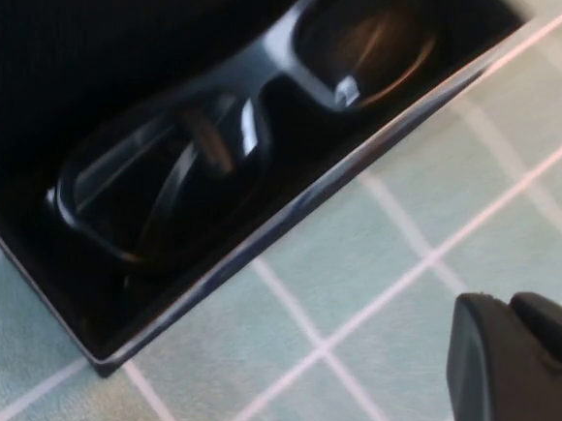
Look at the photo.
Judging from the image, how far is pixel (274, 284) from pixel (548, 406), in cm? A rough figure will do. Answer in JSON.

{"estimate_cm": 11}

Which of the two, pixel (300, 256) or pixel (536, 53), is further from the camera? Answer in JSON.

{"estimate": "pixel (536, 53)"}

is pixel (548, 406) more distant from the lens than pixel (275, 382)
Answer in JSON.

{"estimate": false}

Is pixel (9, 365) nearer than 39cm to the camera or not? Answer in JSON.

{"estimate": true}

